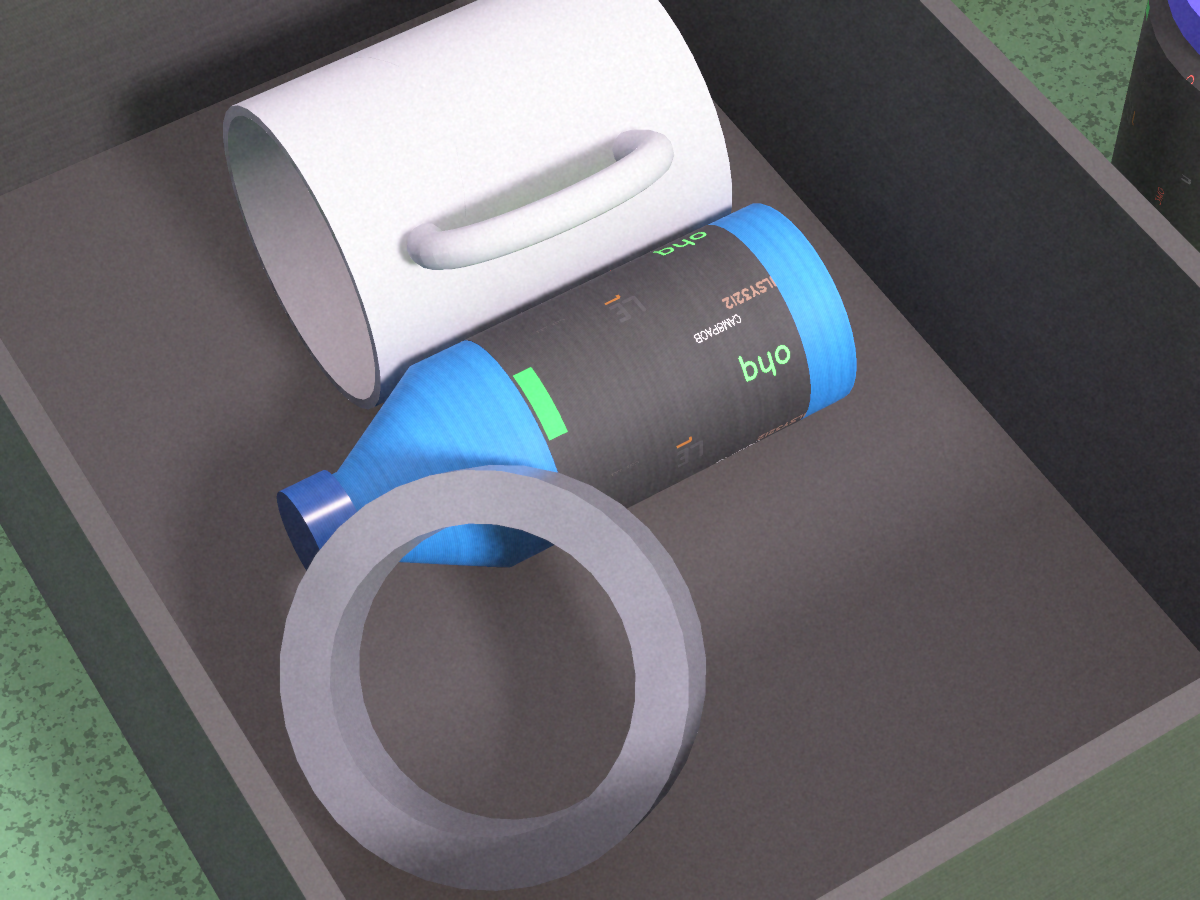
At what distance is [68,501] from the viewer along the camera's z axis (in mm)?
584

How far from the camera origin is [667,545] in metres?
0.718

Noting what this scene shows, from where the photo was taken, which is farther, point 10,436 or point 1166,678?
point 1166,678

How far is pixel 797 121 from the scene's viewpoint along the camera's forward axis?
0.770 m

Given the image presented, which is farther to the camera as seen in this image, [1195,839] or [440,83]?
[440,83]

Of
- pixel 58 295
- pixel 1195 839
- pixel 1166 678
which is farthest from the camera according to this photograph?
pixel 58 295

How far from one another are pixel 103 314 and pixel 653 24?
18.5 centimetres

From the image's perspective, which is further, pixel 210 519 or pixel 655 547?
pixel 210 519

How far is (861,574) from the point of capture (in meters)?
0.712

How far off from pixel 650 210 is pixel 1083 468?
136 millimetres

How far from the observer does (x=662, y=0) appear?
0.817 m

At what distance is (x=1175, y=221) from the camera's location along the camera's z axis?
2.434 feet

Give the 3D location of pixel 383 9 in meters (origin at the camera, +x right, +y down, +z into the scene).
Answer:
(-0.068, -0.138, 0.827)

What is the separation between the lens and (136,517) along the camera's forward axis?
2.375 feet

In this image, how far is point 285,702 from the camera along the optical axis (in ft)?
2.111

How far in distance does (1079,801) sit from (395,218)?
0.793 feet

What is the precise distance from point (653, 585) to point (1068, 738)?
131 millimetres

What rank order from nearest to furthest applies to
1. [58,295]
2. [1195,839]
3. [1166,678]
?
[1195,839] < [1166,678] < [58,295]

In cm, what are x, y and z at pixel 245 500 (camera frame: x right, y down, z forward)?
(-9.8, 1.4, 72.7)

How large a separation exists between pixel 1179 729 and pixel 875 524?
7.10 inches

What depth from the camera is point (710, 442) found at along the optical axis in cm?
69.8

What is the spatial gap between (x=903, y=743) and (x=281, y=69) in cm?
29.9

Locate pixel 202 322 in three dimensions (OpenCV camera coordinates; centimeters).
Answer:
(-11.5, -3.7, 76.4)
